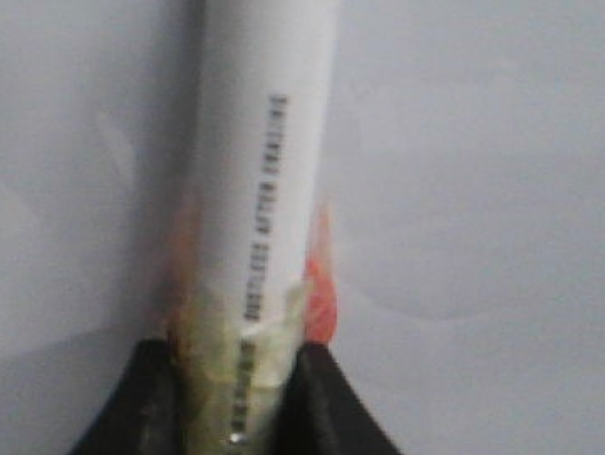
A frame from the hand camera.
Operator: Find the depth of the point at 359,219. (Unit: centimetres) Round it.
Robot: Roughly 13 cm.
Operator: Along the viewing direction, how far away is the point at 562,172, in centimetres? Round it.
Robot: The point at 562,172 sits about 13 cm away.
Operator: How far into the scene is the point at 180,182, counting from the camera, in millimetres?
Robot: It's about 112 mm away.
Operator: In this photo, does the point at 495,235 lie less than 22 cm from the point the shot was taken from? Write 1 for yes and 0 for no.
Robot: 1
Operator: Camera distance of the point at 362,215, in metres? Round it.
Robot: I'd estimate 0.13 m.
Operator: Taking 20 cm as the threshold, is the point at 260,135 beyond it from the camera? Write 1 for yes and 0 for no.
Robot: 0
